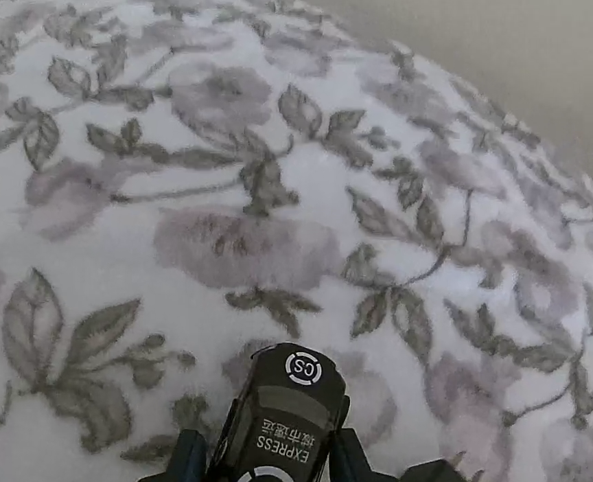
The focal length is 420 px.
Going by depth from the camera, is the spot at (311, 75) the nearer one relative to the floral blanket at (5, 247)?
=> Nope.
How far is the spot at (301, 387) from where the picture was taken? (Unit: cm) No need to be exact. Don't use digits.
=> Eleven centimetres.
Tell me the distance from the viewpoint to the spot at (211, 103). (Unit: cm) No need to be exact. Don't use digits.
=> Twenty-three centimetres.
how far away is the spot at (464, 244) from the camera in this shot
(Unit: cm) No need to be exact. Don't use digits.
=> Twenty-two centimetres.
